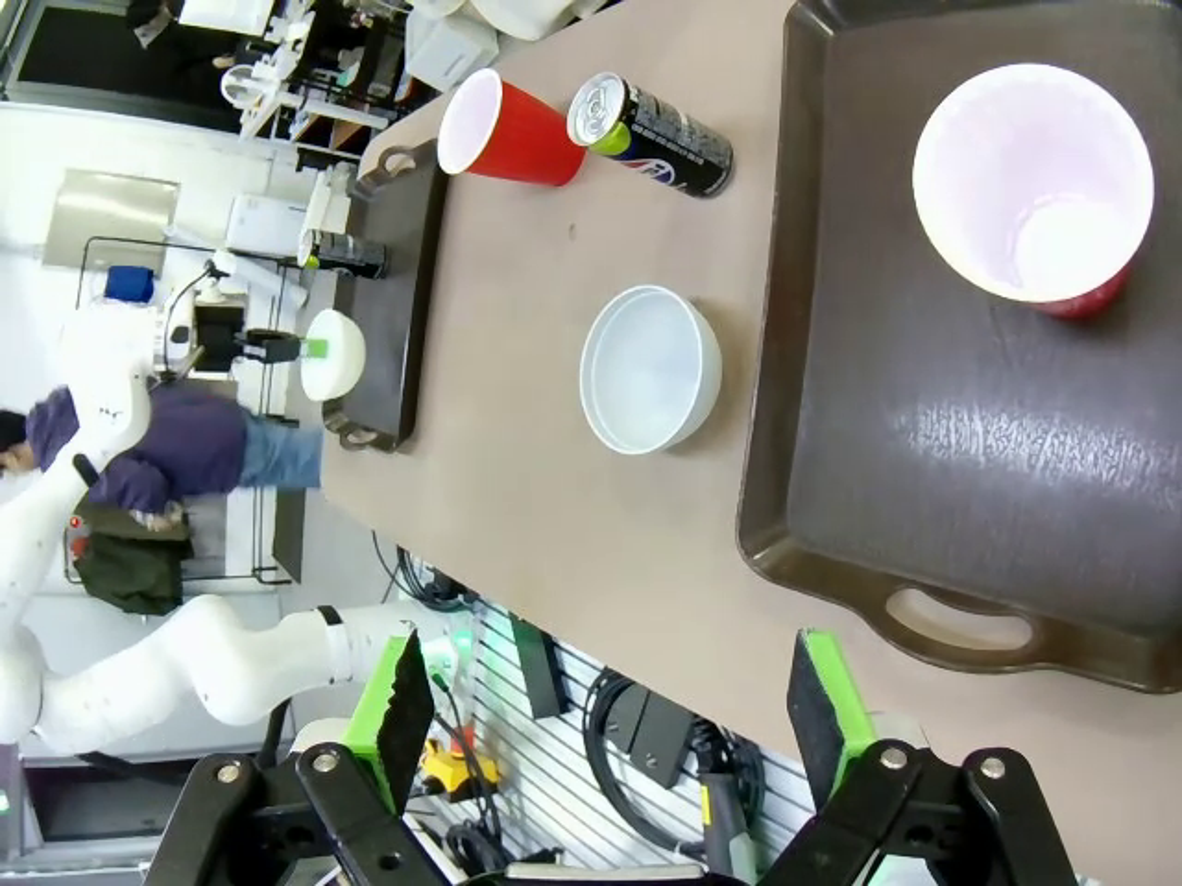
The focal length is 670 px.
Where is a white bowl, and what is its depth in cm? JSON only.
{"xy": [651, 373], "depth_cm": 48.7}
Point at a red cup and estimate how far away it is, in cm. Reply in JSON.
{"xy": [499, 133], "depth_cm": 48.5}
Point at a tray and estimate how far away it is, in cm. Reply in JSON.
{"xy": [399, 213], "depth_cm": 80.7}
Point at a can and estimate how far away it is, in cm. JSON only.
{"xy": [621, 120], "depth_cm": 36.5}
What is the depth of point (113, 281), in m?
3.103
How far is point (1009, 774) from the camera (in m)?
0.081
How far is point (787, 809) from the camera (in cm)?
54.3
